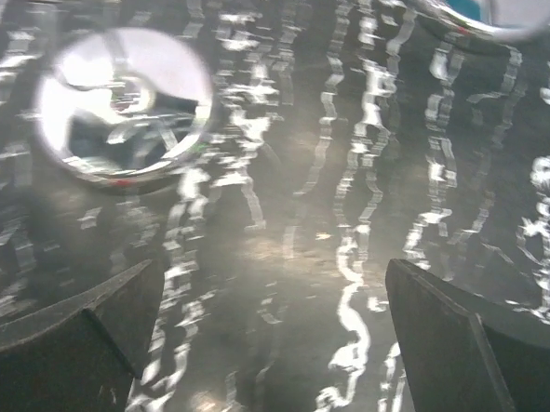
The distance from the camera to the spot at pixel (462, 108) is 0.348m.
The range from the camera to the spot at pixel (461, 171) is 0.331m.
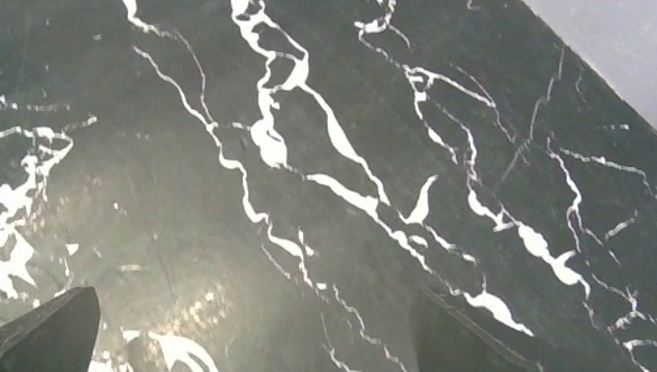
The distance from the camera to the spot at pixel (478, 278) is 0.222m.
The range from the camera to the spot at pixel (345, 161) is 0.231m.
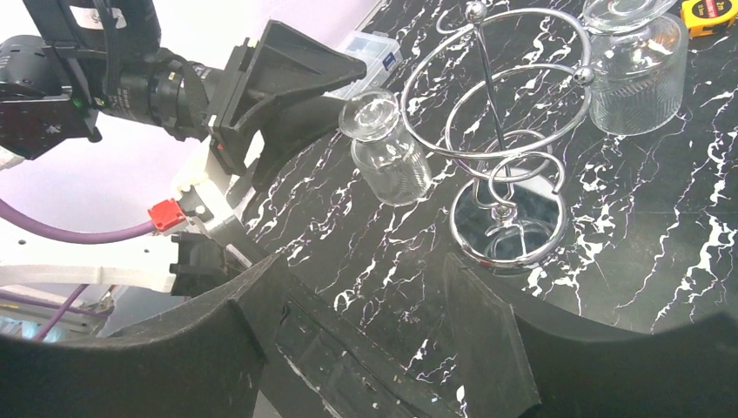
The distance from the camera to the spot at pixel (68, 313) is 0.697m.
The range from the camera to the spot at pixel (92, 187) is 0.678m.
